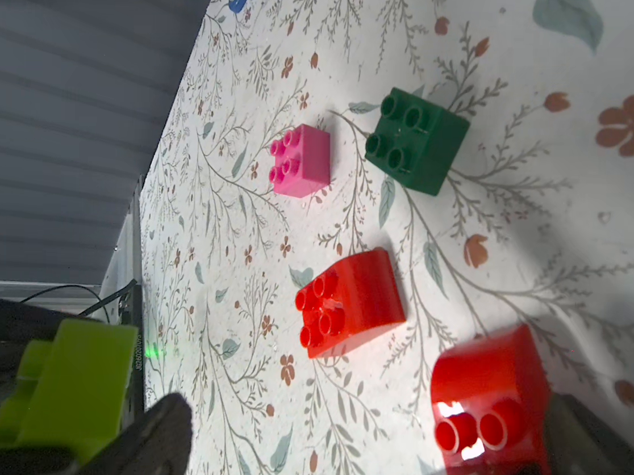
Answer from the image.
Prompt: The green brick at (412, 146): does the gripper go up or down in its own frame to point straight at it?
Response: up

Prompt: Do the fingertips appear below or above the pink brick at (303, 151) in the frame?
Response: below

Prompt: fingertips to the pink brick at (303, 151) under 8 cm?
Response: no

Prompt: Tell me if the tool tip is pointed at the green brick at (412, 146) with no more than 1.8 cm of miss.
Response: no

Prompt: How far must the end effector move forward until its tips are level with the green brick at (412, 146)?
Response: 8.2 cm

